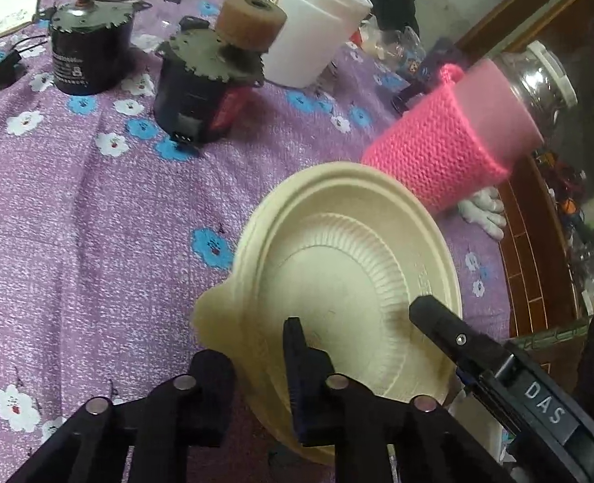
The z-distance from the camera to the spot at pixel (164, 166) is 5.9 inches.
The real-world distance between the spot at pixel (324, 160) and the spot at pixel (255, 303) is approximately 5.9 inches.
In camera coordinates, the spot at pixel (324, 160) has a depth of 8.5 inches.
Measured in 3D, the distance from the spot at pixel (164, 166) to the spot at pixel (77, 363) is 4.5 inches.
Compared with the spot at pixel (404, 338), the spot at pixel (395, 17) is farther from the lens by 28.9 inches.
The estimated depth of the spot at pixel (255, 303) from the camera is 3.9 inches.
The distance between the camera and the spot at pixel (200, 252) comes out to 5.6 inches.
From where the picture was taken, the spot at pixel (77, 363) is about 3.6 inches away.
